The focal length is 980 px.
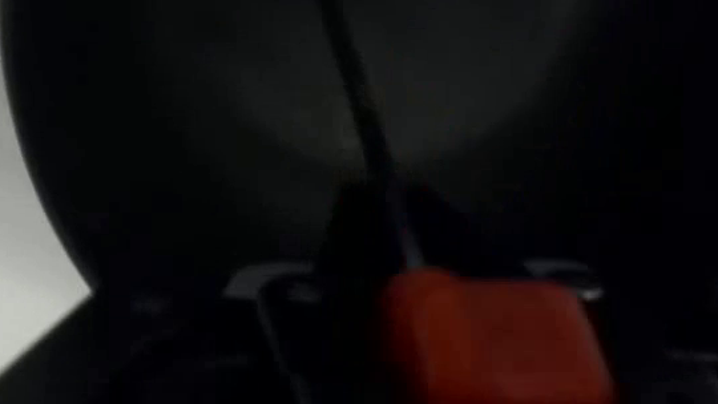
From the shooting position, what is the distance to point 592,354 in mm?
107

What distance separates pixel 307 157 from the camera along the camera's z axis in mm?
248

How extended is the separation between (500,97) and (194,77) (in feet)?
0.267

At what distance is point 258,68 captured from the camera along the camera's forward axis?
0.241m

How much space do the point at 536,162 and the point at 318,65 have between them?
6.2 centimetres

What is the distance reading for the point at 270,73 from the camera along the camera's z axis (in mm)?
243

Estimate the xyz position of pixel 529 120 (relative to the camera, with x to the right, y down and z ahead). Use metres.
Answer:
(0.044, -0.021, 0.261)

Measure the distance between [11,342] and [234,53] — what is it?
0.097 m

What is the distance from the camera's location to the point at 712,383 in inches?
4.12

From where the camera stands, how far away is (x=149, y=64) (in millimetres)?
223

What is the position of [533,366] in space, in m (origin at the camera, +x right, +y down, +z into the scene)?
(0.018, 0.017, 0.104)

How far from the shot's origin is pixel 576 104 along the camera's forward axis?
25.9 cm

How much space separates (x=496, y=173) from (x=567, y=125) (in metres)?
0.021

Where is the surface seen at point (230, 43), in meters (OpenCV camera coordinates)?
(-0.032, -0.039, 0.238)

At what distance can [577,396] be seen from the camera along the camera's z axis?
10.1cm

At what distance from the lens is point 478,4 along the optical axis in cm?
25.5
